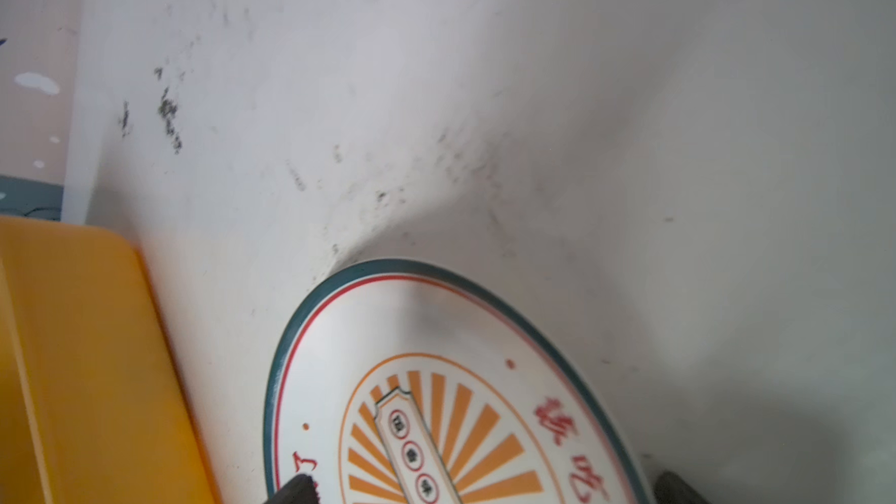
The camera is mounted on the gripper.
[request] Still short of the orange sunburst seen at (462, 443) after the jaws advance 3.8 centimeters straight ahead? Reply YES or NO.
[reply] NO.
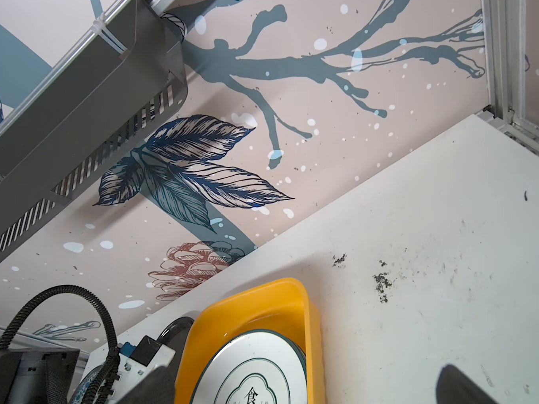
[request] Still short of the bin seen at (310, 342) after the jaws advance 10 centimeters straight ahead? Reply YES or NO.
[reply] YES.
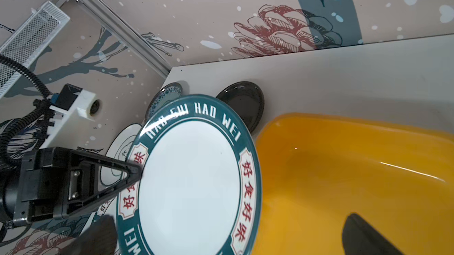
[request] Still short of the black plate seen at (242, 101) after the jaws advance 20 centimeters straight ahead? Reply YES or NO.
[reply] YES.
